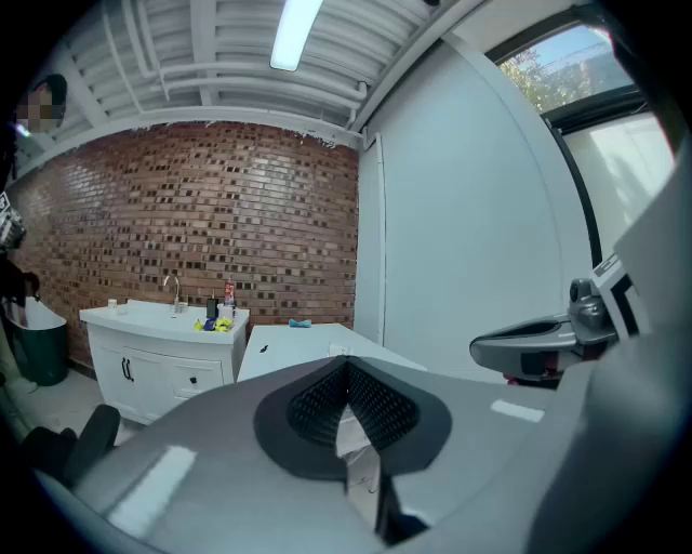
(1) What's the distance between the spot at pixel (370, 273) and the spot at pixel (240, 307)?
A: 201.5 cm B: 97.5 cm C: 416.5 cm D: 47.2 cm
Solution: B: 97.5 cm
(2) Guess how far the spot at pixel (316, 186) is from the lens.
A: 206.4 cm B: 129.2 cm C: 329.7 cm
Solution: B: 129.2 cm
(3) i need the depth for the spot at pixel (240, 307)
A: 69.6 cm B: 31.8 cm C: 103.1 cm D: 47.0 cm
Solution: C: 103.1 cm
